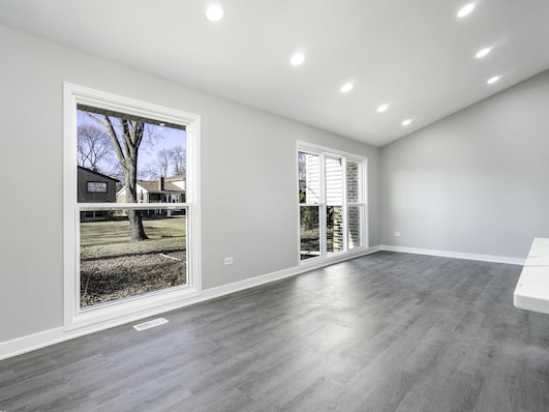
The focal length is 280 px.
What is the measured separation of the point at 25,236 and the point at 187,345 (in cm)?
163

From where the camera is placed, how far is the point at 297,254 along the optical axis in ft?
16.2

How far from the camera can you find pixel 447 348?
2.44 meters

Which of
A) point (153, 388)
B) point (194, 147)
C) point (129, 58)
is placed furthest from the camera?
point (194, 147)

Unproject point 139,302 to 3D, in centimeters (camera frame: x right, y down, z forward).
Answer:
(-148, 105, 295)

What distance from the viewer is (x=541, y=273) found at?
4.81ft

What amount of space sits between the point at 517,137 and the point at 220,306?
6537mm

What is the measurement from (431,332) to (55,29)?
14.0 feet

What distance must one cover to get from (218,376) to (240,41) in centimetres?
302

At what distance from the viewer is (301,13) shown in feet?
8.78

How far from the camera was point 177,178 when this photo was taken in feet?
11.1

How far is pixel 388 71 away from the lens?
13.6 feet

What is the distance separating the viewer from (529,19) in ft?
12.6

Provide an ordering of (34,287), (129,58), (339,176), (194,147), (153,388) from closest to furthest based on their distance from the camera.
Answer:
(153,388), (34,287), (129,58), (194,147), (339,176)

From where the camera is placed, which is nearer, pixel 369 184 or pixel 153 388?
pixel 153 388

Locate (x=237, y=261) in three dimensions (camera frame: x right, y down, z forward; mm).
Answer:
(-537, 777, 3914)

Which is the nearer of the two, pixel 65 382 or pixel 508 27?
pixel 65 382

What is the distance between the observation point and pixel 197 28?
100 inches

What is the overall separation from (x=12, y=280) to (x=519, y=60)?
736cm

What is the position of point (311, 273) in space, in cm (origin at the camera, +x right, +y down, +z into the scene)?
(63, 118, 496)

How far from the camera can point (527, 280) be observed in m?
1.35

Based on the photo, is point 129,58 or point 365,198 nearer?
point 129,58

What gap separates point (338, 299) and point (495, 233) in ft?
14.6
